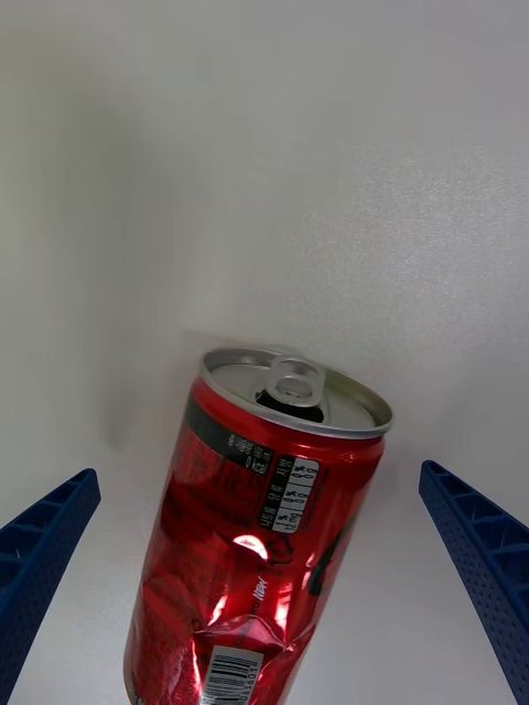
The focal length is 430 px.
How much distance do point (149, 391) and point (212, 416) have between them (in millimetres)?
54

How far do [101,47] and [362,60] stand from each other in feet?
0.240

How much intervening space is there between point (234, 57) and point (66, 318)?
3.64 inches

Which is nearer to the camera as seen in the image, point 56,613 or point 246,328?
point 246,328

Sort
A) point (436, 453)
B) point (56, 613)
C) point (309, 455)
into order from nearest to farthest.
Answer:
point (309, 455) < point (436, 453) < point (56, 613)

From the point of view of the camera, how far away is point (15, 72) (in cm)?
12.3

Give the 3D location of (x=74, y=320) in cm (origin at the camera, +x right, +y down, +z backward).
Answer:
(-6.1, -1.1, -13.9)

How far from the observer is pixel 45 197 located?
0.428 ft

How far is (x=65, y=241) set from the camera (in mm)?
133

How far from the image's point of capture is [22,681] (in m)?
0.174

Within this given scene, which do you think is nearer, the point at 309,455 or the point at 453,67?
the point at 309,455

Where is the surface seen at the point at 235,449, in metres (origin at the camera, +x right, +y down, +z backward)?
(-0.006, 0.021, -0.093)

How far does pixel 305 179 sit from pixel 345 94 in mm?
25

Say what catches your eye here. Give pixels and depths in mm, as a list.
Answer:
- can (258,530): 96 mm

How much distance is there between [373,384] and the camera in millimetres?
138

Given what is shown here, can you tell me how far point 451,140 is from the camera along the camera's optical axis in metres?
0.122

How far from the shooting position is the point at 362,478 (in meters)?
0.100

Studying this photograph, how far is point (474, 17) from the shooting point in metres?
0.115
